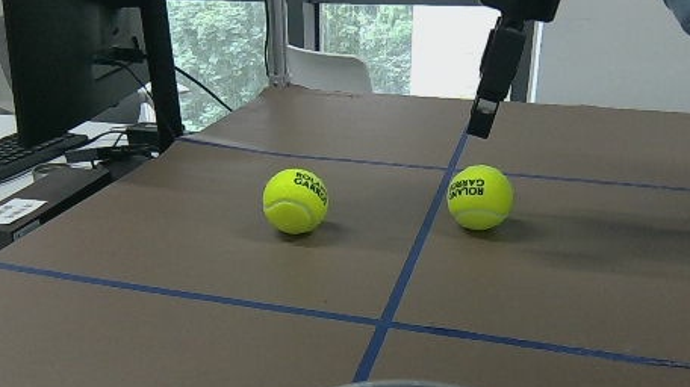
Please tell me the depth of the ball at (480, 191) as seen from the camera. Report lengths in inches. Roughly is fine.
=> 28 inches.
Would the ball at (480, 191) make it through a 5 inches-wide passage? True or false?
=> True.
